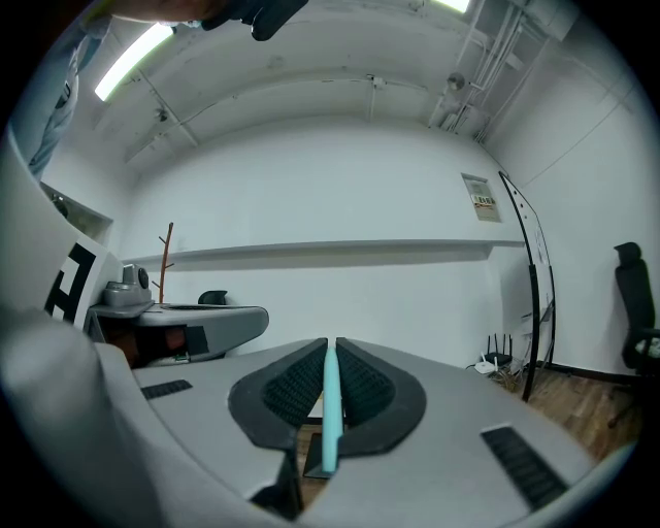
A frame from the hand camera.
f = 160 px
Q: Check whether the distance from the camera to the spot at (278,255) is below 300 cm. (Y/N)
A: Y
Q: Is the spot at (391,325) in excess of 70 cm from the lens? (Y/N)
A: Y
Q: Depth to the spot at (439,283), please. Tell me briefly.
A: 117.3 cm or so.
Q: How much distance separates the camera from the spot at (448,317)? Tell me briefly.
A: Around 110.9 cm.
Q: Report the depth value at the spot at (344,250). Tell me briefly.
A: 124.2 cm, roughly.
